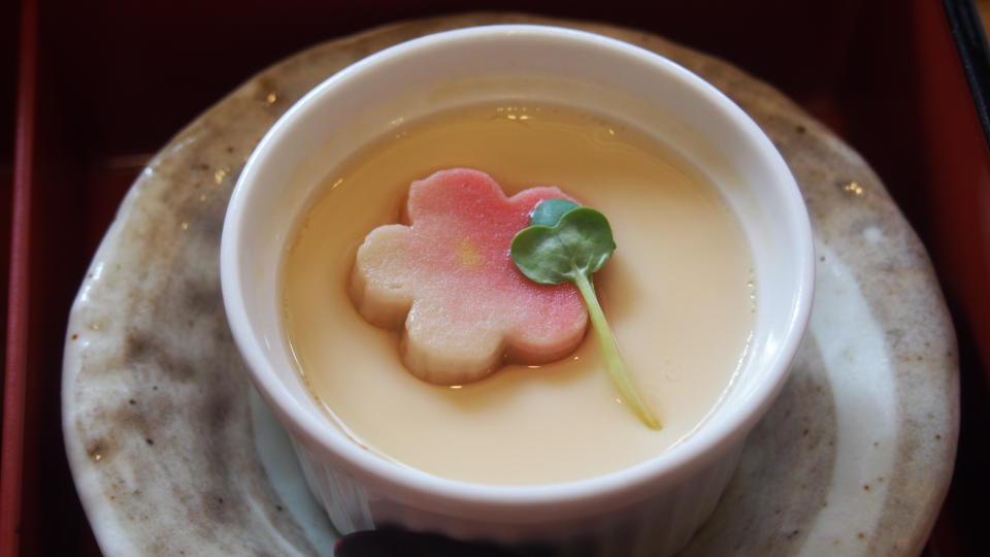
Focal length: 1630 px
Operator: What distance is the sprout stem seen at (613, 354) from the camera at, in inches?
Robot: 8.6 inches.
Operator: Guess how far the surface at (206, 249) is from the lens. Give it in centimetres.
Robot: 25.4 centimetres.
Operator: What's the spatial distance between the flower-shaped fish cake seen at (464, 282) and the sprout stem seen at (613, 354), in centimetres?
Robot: 2.3 centimetres.
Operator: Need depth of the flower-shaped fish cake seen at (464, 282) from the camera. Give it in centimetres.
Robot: 22.5 centimetres.
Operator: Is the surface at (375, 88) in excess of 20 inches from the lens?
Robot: No.
